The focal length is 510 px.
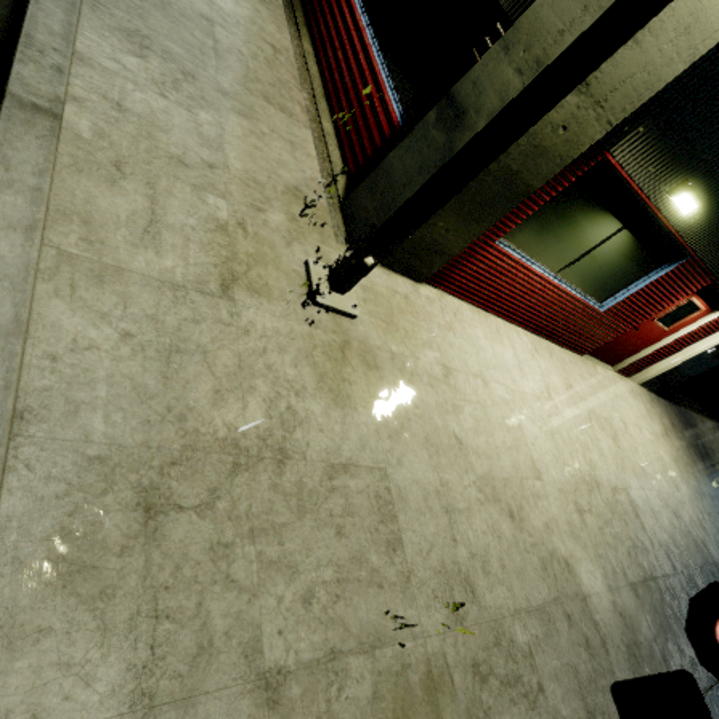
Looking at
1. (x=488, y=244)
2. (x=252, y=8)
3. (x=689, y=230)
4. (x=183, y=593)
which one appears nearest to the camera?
(x=183, y=593)

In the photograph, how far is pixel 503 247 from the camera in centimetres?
627

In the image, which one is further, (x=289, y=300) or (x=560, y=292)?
(x=560, y=292)

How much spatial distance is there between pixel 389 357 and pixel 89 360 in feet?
8.76

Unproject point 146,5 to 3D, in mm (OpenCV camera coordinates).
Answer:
(-2127, -3602, 5387)

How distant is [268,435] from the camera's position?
361 cm

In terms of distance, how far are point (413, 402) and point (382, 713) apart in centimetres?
251

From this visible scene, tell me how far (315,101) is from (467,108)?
3.15m

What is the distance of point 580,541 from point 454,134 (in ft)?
15.2

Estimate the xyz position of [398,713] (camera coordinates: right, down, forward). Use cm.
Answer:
(26, 216, 317)

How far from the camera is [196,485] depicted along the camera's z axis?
122 inches

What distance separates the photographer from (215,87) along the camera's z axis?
5460 mm

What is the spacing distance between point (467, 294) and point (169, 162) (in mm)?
4094

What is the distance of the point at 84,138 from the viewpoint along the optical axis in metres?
3.91

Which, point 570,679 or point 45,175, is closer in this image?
point 45,175

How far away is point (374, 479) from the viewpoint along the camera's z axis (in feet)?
13.3

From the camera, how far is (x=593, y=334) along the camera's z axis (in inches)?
344

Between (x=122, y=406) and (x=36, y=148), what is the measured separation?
6.20 feet

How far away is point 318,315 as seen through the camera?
464 centimetres

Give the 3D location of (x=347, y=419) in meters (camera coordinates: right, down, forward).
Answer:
(-0.08, 0.48, 4.20)

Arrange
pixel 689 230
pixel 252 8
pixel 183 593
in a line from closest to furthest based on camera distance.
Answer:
pixel 183 593 → pixel 689 230 → pixel 252 8

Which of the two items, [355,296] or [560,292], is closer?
[355,296]

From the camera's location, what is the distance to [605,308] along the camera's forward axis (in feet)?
26.4
